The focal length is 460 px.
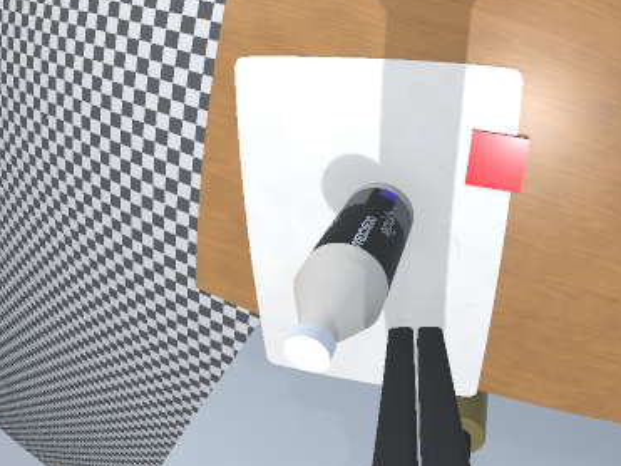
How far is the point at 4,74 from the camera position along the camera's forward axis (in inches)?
63.93

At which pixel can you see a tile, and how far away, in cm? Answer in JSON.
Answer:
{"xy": [496, 161], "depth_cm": 38.1}

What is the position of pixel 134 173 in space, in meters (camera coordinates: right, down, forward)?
(-0.629, -0.196, 1.544)

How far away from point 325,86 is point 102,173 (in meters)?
1.441

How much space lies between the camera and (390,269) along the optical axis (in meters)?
0.345

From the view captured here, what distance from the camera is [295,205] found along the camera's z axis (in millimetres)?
483

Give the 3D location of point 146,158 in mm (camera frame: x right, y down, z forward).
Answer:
(-567, -240, 1494)

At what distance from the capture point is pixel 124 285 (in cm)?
184.8

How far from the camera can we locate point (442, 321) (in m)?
0.485

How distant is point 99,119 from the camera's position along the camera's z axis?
1.504 m

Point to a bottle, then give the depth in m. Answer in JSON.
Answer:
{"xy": [348, 274], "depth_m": 0.309}

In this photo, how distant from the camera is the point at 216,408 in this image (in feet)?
2.624

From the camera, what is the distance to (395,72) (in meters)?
0.383
